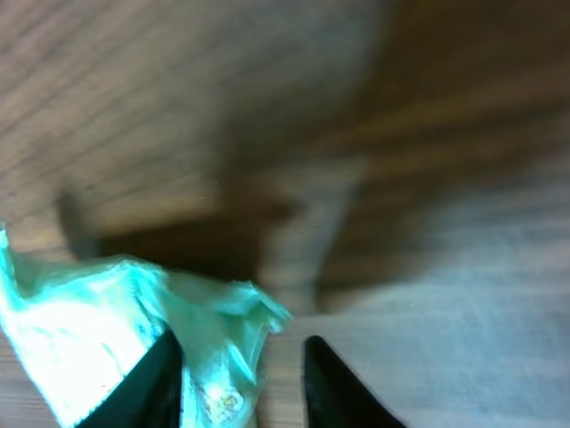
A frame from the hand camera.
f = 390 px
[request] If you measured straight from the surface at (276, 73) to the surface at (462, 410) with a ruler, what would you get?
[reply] My estimate is 103 millimeters.
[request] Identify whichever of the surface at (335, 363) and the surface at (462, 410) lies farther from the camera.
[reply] The surface at (462, 410) sits farther back.
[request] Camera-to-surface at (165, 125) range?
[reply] About 86 millimeters from the camera.
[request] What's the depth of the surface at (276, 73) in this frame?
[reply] That's 75 millimeters.
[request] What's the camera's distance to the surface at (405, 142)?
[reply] About 76 millimeters from the camera.
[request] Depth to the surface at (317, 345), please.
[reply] The camera is 85 millimeters from the surface at (317, 345).
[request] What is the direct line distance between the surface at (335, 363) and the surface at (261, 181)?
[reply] That's roughly 41 millimeters.
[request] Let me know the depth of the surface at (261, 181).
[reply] That's 88 millimeters.
